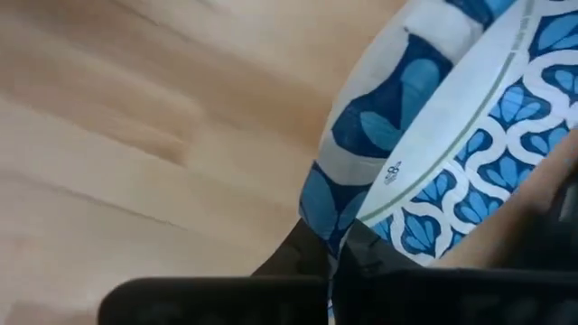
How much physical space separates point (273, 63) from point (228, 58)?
0.027 m

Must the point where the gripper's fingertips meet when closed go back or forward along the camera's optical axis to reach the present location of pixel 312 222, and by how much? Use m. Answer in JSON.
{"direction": "back", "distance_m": 0.029}

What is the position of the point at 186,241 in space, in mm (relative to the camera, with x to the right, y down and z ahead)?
(-73, 55, 206)

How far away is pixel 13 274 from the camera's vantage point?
0.193m

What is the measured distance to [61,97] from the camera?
0.167 metres

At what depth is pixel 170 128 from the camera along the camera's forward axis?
0.598 feet

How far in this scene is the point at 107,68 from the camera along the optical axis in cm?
16.6

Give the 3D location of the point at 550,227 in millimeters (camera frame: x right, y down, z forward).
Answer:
(207, 51, 230)

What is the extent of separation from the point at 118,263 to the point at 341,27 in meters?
0.217

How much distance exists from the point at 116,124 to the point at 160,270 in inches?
4.21

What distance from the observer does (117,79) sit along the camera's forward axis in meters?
0.169

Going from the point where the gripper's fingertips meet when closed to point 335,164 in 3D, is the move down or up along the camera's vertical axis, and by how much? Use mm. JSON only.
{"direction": "up", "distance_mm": 18}

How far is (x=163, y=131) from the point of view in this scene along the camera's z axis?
18.2 cm

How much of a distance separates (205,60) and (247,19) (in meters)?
0.035

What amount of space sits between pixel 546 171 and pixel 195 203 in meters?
0.283

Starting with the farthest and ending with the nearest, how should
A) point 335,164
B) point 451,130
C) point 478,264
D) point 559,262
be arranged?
point 478,264 > point 559,262 > point 451,130 > point 335,164

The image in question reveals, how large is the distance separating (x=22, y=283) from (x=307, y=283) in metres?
0.251

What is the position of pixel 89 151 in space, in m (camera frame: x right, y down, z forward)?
(-0.122, -0.008, 0.178)

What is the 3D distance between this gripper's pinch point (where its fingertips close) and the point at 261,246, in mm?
121

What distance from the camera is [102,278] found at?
0.204 m

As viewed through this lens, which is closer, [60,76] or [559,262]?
[60,76]

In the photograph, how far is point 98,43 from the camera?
16.2 centimetres

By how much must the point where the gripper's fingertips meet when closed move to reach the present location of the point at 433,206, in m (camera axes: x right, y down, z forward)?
(0.074, 0.006, 0.061)

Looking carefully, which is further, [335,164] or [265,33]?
[265,33]

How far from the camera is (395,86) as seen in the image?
0.060 m

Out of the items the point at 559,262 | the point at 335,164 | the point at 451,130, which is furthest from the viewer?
the point at 559,262
